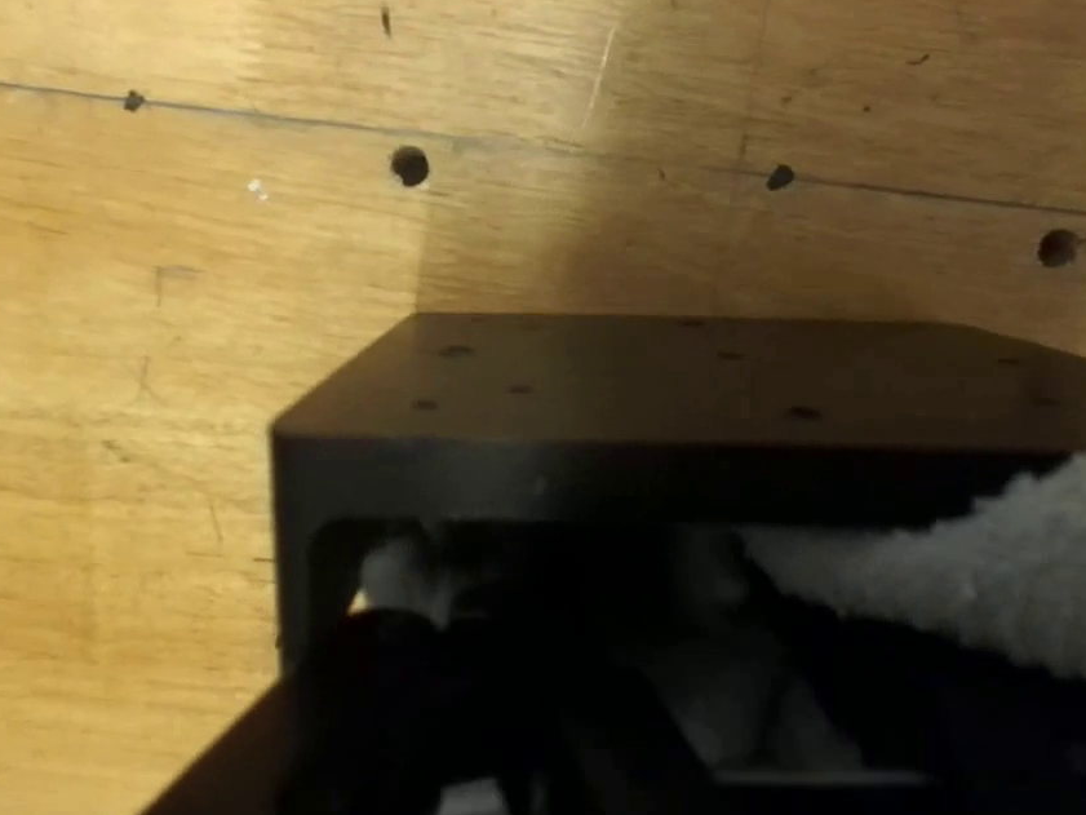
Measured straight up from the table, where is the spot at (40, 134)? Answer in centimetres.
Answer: It's 0.0 cm up.
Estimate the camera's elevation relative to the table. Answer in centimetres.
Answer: The camera is at 24.1 cm.
